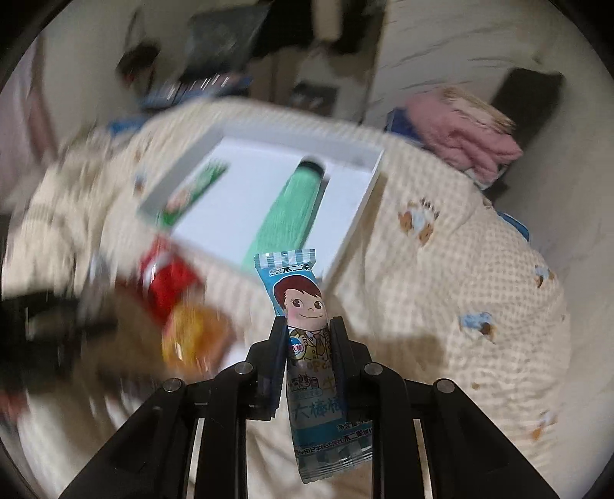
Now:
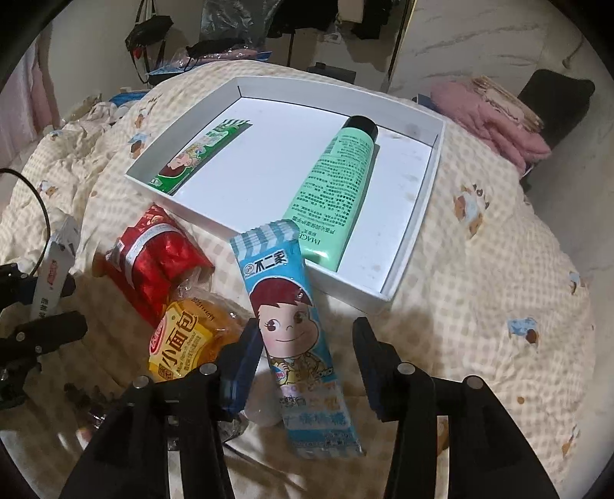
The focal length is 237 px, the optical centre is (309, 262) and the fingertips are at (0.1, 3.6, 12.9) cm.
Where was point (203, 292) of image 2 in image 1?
[198, 305]
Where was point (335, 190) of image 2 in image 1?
[287, 221]
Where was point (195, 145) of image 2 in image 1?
[188, 184]
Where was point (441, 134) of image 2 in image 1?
[377, 164]
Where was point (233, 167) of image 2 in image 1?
[218, 204]
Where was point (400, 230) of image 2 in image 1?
[338, 247]
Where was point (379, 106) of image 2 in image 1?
[329, 145]
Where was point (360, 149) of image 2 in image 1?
[307, 185]
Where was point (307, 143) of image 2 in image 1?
[270, 183]
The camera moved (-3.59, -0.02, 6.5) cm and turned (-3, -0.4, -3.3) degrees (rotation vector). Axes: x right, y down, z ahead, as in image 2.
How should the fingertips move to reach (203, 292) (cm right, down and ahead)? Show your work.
Same point in image 1: (198, 305)
Lens distortion: too large to triangulate
Estimated depth ≈ 14.6 cm
Right of the camera ≈ -7.1 cm
Down from the camera ≈ 2.0 cm
Offset = (right, down, depth) - fingertips = (-7.1, 2.0, 14.6) - (0.1, 3.6, 12.9) = (-7.2, -1.6, 1.7) cm
Between the fingers? no
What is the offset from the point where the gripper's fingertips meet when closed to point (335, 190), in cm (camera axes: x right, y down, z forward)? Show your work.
Same point in image 1: (287, 221)
Lens distortion: small
With the camera's turn undone = (287, 221) rotated by (3, 0.4, 3.3) degrees = (291, 207)
Parallax in x = 291 - 335 = -44 px
Pixels from centre = 291 - 309 = -18 px
Depth = (focal length · move right - pixels from centre · move ahead) / parallax = (237 · (-3.59) - (-18) · 6.5) / (-44) = (-850.83 - (-117)) / (-44) = -733.83 / (-44) = 16.7 cm
Right of the camera = (x - centre x) · depth / focal length = (335 - 309) · 16.7 / 237 = 1.8 cm
Down from the camera = (y - centre y) · depth / focal length = (190 - 262) · 16.7 / 237 = -5.1 cm
Offset = (right, down, depth) - fingertips = (1.8, -5.1, 16.7) - (0.1, 3.6, 12.9) = (1.7, -8.7, 3.8) cm
Between the fingers? no
